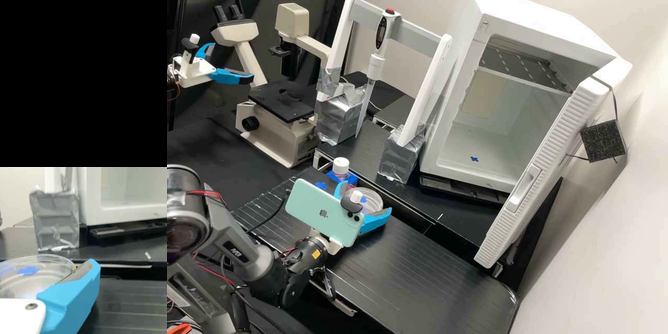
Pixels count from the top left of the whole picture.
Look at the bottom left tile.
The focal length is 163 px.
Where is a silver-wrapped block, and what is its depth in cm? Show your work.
Pixel: (55, 221)
Endpoints: (54, 192), (55, 251)
Size in the image = √((55 − 54)² + (251 − 192)²) = 59 px
Real size ≈ 11.5 cm
Depth = focal length × real size ÷ size in the image = 163 × 11.5 ÷ 59 = 31.8 cm
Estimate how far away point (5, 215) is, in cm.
113.0
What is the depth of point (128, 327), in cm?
14.5
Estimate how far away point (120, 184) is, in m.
0.68
